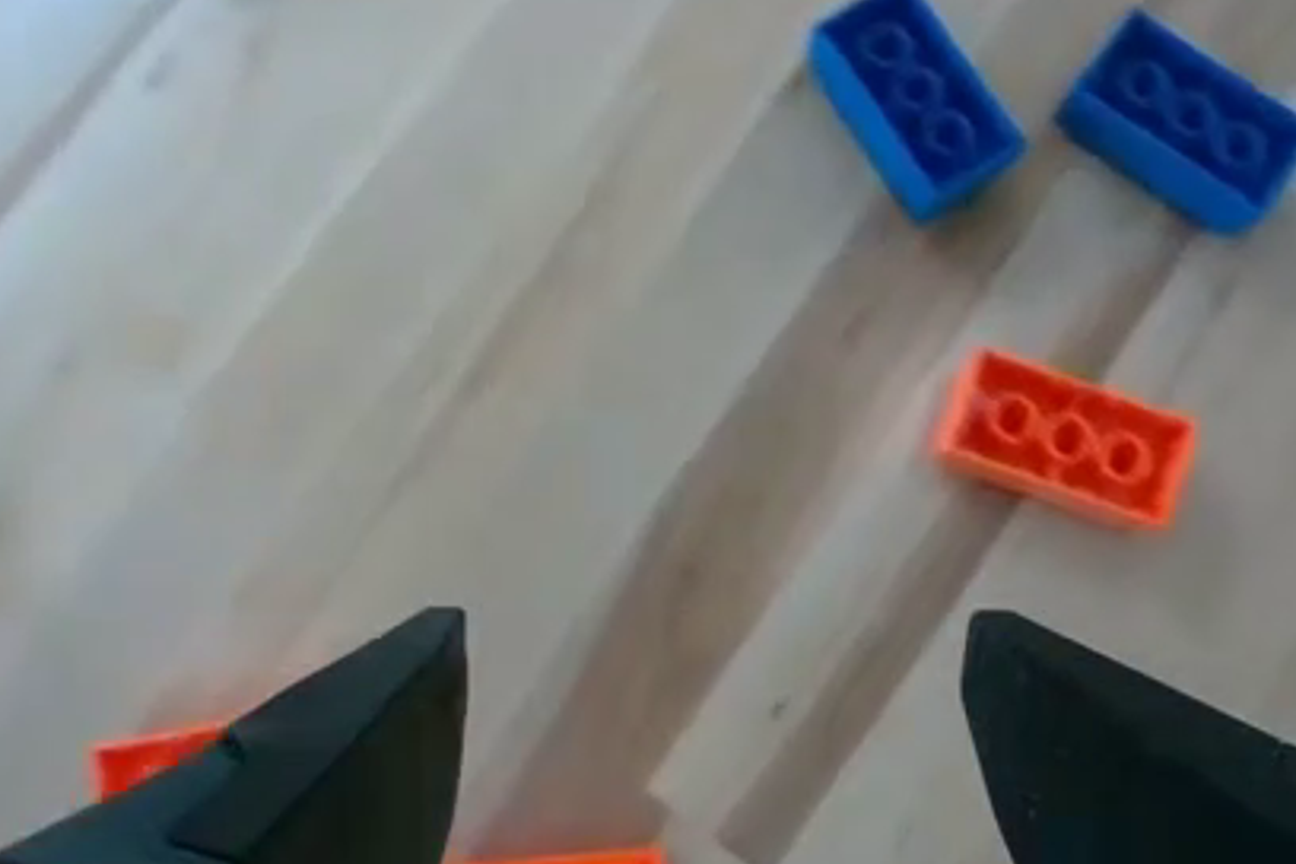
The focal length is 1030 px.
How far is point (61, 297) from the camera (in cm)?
31.5
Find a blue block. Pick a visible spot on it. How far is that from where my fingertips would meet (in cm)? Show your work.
Where the fingertips would meet: at (738, 662), depth: about 11.0 cm
Blue block: at (922, 109), depth: about 29.8 cm
Forward = object depth - fingertip depth = 29.8 - 11.0 = 18.8 cm
Right of the fingertips: about 7.1 cm
Down from the fingertips: about -12.7 cm
Total distance = sqrt(forward^2 + right^2 + down^2) = sqrt(18.8^2 + 7.1^2 + (-12.7)^2) = 23.8 cm
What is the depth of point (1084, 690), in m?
0.09
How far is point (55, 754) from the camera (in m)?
0.30
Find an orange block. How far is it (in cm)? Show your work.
Location: (1040, 430)
Edges: (950, 400), (1180, 482)
Apparent size = sqrt((1180 - 950)^2 + (482 - 400)^2) = 244 px
Real size: about 6.6 cm
Depth = focal length * real size / apparent size = 1030 * 6.6 / 244 = 27.9 cm
